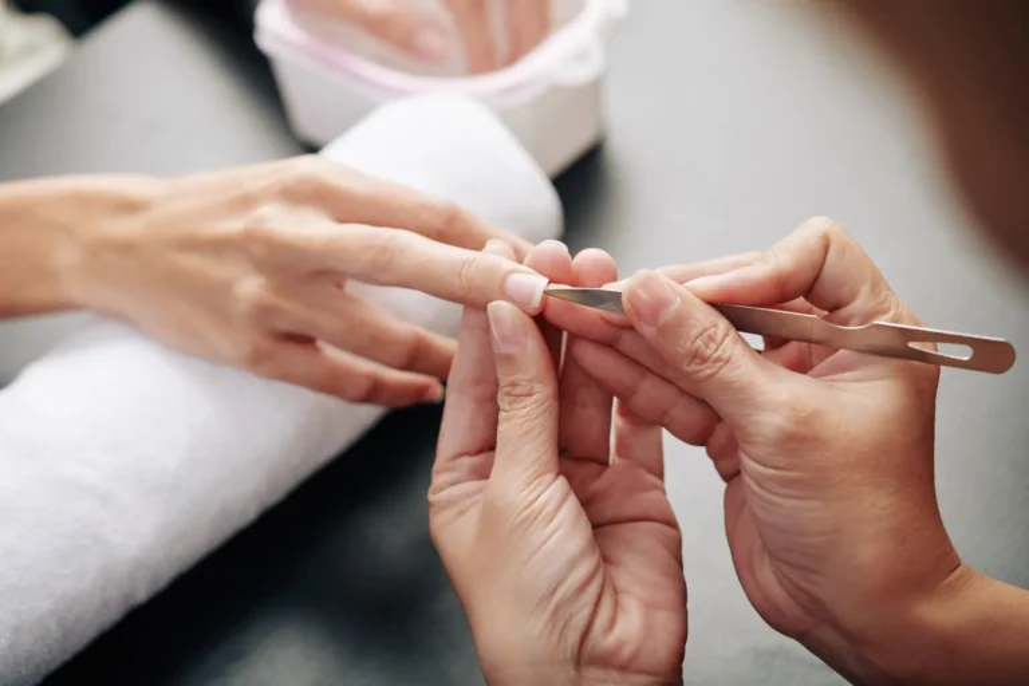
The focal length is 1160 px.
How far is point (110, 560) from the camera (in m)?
0.38
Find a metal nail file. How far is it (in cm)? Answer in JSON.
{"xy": [834, 334], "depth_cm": 34.8}
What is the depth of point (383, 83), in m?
0.48
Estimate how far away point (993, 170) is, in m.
0.50
